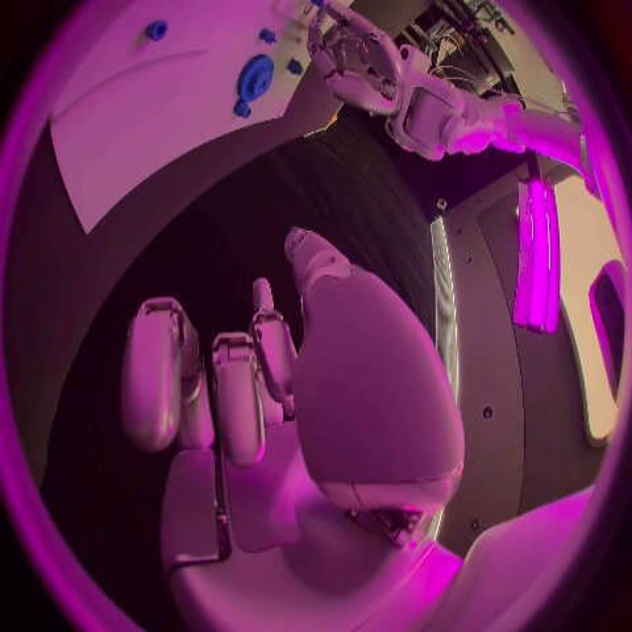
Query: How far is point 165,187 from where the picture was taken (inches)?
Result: Maybe 6.8 in.
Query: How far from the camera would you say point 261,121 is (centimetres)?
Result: Close to 25.7 cm.
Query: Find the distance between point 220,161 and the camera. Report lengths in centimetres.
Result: The camera is 25.2 cm from point 220,161.
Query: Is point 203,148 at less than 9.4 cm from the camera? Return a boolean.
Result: False
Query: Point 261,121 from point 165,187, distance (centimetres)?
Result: 20.9 cm or so.
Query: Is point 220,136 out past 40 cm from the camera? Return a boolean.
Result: False
